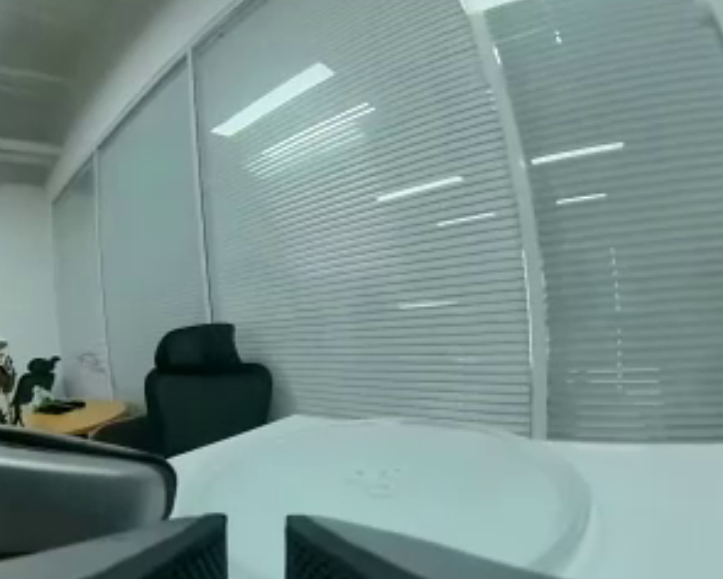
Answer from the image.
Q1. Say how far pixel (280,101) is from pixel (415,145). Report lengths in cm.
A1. It's about 50.5 cm.

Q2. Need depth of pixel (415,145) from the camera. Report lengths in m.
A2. That's 0.912 m.

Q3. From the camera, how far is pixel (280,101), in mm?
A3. Its depth is about 1127 mm.

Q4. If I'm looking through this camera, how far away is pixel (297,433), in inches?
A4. 14.8 in, roughly.

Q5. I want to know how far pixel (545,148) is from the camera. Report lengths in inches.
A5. Somewhere near 30.3 in.

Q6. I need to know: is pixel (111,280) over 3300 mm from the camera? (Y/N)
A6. N

